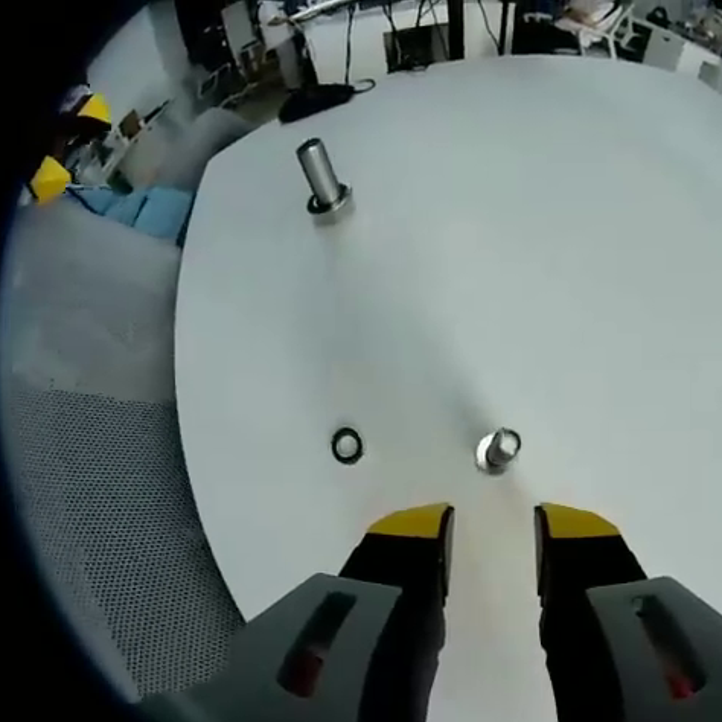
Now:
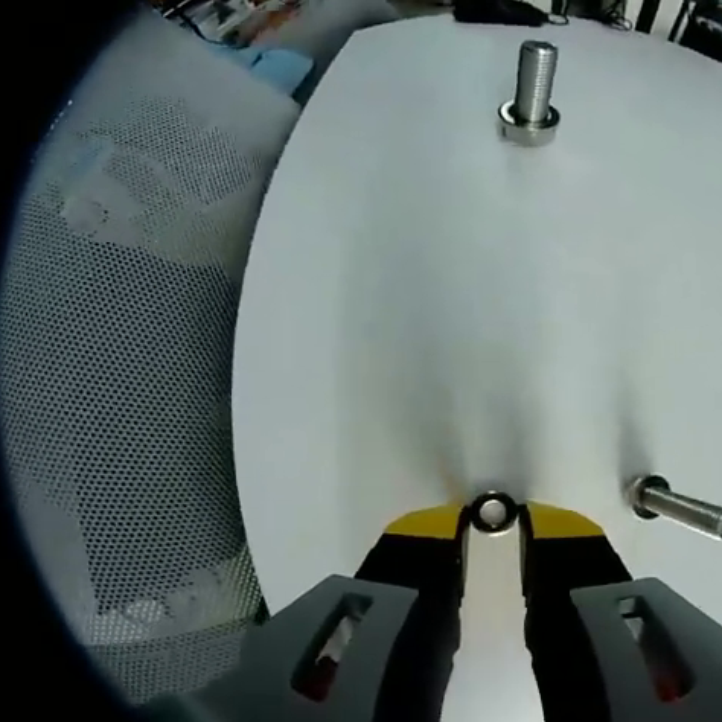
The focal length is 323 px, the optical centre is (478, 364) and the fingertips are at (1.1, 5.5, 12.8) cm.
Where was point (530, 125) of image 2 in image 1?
[333, 205]
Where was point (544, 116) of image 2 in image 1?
[336, 195]
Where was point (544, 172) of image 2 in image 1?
[350, 239]
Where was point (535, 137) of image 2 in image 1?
[338, 214]
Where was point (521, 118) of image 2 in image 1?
[322, 203]
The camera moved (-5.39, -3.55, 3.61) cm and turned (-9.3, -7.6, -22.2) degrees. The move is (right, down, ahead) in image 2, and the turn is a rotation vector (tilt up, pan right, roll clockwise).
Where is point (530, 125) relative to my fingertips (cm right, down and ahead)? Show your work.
Match in image 1: (333, 205)
Lens distortion: too large to triangulate
Depth by eye ≈ 14.1 cm
Right of the camera ≈ 2.9 cm
Down from the camera ≈ -13.2 cm
Offset = (right, down, depth) - fingertips = (2.9, -13.2, 14.1) - (1.1, 5.5, 12.8) = (1.8, -18.7, 1.3) cm
Between the fingers? no
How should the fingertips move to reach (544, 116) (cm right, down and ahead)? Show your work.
Match in image 1: (336, 195)
Lens distortion: too large to triangulate
Depth by eye ≈ 13.8 cm
Right of the camera ≈ 3.7 cm
Down from the camera ≈ -13.8 cm
Offset = (right, down, depth) - fingertips = (3.7, -13.8, 13.8) - (1.1, 5.5, 12.8) = (2.6, -19.3, 1.0) cm
Between the fingers? no
